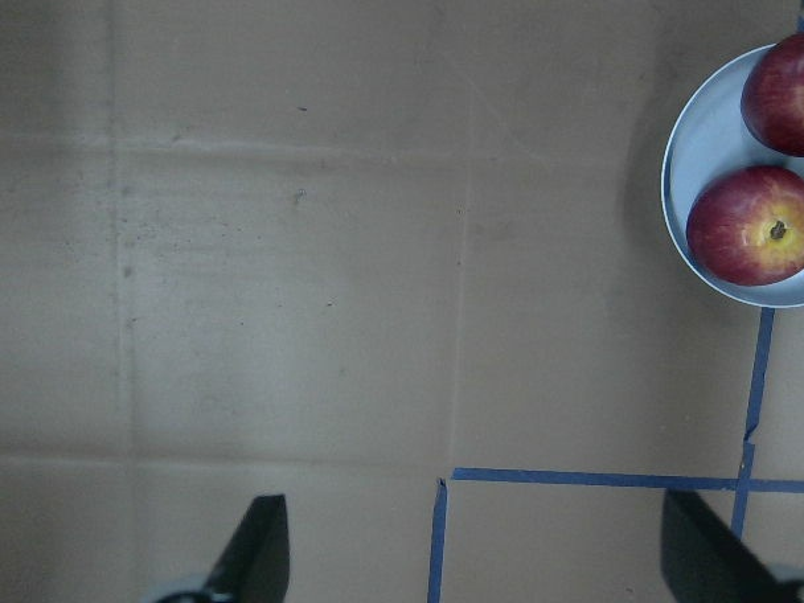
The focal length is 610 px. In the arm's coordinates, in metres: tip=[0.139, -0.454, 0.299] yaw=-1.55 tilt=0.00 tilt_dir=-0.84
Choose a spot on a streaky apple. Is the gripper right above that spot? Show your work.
Streaky apple: pixel (757, 225)
Where the gripper would land: (443, 326)
Error right in the picture ≈ 0.197 m
Error up in the picture ≈ 0.072 m
Picture right, in the arm's axes = (cos(yaw), sin(yaw)) = (cos(-1.55), sin(-1.55)) = (0.021, -1.000)
Picture up, in the arm's axes = (-sin(yaw), cos(yaw)) = (1.000, 0.021)
Move = error right × picture right + error up × picture up = 0.197 × (0.021, -1.000) + 0.072 × (1.000, 0.021) = (0.076, -0.195) m
Goal = tip + move = (0.139, -0.454) + (0.076, -0.195) = (0.215, -0.649) m
Length of the move = √(0.076² + (-0.195)²) = 0.209 m
Lined up (within 0.02 m)? 0.209 ≥ 0.02, so no
